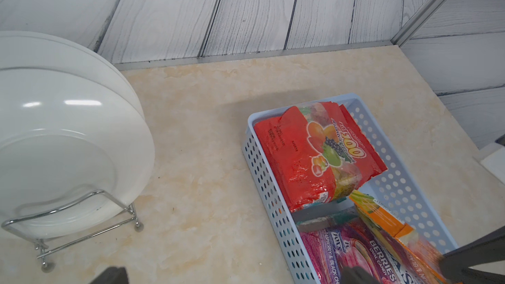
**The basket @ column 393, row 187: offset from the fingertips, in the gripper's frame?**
Right 0.300 m / down 0.171 m / forward 0.277 m

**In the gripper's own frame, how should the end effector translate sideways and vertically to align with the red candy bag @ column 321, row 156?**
Right 0.133 m / down 0.077 m

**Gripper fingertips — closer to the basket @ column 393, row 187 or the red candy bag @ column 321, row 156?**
The red candy bag

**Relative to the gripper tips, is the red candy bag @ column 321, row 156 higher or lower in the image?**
Higher

